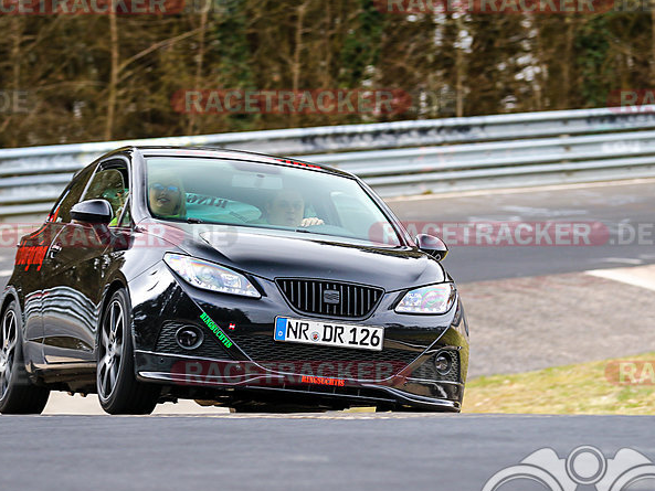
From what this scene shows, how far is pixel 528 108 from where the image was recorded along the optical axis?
5360 centimetres

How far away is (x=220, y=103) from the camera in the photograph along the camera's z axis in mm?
49193

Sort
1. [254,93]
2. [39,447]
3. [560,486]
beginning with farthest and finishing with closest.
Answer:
[254,93] > [39,447] > [560,486]

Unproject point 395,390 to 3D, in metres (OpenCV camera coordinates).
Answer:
(0.36, 0.77, 14.63)

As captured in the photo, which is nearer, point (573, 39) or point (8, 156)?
point (8, 156)

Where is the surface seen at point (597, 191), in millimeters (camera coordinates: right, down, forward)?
(4047, -813, 41467)

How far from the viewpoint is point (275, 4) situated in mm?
51335

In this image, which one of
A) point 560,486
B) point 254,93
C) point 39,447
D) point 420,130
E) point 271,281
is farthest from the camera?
point 254,93

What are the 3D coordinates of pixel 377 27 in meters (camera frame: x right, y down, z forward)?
(0.92, -4.06, 51.22)

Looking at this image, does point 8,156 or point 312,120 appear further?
point 312,120

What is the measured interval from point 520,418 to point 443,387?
8.26 ft

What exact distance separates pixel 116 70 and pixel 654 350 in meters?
26.0

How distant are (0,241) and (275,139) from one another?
6.76 metres

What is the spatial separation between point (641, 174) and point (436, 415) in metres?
31.1

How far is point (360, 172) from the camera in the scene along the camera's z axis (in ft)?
130

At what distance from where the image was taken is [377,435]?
11.0m

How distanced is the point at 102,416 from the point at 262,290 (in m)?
1.34

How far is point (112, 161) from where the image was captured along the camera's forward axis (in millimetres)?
17418

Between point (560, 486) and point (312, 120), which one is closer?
point (560, 486)

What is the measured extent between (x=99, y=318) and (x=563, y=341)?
9.33 m

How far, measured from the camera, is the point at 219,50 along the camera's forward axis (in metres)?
49.5

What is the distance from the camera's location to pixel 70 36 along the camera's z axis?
4790 centimetres

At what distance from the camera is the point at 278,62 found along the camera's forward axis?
2042 inches
